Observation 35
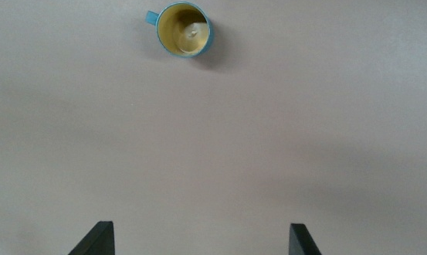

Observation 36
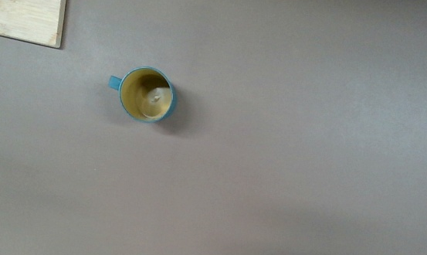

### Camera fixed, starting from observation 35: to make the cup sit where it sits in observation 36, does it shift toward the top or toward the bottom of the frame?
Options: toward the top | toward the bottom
toward the bottom

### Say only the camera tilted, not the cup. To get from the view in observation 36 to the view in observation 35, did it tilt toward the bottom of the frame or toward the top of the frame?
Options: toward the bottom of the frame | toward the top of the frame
toward the bottom of the frame

